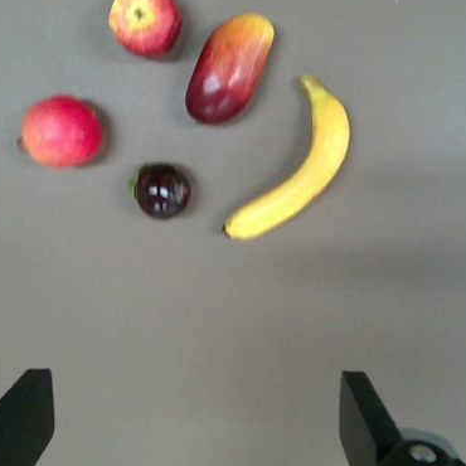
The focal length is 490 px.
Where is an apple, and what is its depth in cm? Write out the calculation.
Location: (145, 18)
Edge pixels: (114, 2), (178, 34)
Apparent span = √((178 - 114)² + (34 - 2)²) = 72 px
Real span ≈ 6.7 cm
Depth = focal length × real span / apparent span = 490 × 6.7 / 72 = 45.6 cm
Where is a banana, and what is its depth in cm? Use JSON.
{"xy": [280, 203], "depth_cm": 51.3}
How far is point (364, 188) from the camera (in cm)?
54.4
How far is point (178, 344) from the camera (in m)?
0.583
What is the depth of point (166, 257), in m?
0.567
